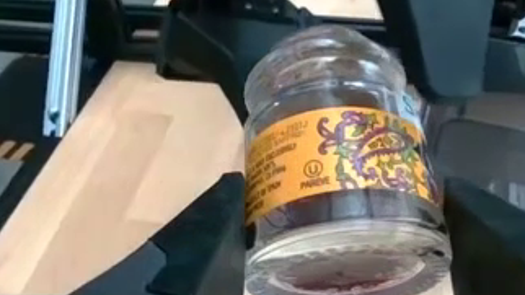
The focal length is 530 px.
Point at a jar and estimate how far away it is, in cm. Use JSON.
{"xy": [346, 228], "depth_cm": 9.1}
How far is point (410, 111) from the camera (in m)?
0.11
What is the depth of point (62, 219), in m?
0.40
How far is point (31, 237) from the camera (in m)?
0.39
